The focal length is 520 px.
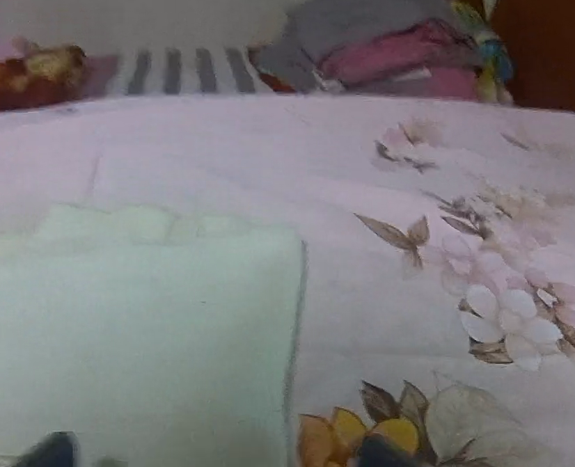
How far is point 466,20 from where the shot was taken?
1.25 metres

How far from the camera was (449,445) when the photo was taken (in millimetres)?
187

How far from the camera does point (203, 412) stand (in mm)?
176

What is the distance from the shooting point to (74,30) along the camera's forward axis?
1.63m

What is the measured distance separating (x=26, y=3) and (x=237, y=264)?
1776 millimetres

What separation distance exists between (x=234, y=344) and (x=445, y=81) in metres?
1.16

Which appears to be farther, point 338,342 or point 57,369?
point 338,342

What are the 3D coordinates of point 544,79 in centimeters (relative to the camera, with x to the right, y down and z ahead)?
(66.9, -41.6, 119.1)

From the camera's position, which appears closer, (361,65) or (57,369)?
(57,369)

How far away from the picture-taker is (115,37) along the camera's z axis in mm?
1681

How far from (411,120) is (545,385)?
0.30 meters

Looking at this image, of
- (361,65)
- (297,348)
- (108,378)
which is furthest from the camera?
(361,65)

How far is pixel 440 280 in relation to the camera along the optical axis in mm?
274

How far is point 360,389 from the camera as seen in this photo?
0.21 m

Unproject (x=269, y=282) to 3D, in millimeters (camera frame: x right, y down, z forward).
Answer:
(-9, 23, 244)

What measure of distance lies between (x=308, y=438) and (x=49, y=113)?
1.287 feet

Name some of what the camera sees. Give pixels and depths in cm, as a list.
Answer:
- bedspread (531,197): 36.5 cm

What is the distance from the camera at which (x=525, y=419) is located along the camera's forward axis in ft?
0.65
